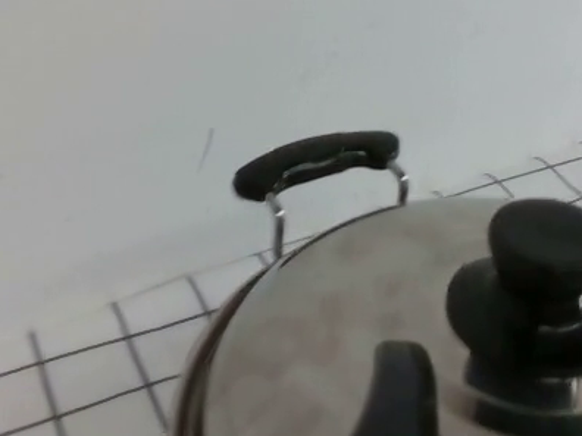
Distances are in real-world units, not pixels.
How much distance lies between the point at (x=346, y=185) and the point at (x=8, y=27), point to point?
24.6 cm
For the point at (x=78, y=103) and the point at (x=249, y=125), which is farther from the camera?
the point at (x=249, y=125)
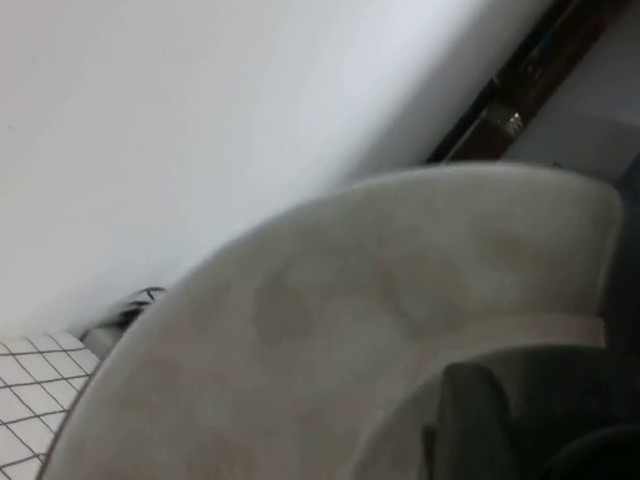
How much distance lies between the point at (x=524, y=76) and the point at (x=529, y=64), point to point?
2.4 cm
